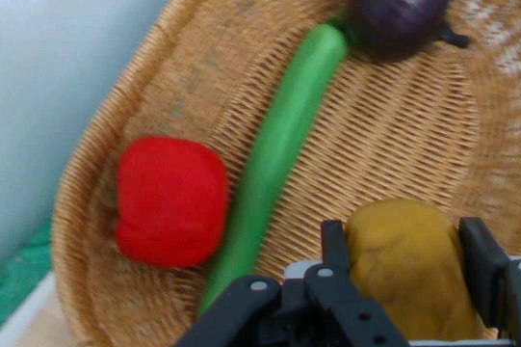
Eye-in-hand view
Compute the depth of the red pepper in camera coordinates. Roughly is fine. Say it as you would aloud. -> three hundred twenty-four millimetres
Which one is more in the foreground, the potato or the light green cucumber? -> the potato
The red pepper width? Roughly is fine. Say it as you would aloud. -> sixty-one millimetres
How far is the red pepper at (172,202) located from the light green cucumber at (279,146)? Roughly is fine. Say it as you would aloud. -> eighty-six millimetres
Straight-line distance, the basket at (519,128) to the potato at (414,267)? Roughly is fine. Say it as you would aloud. -> two hundred fifty-five millimetres
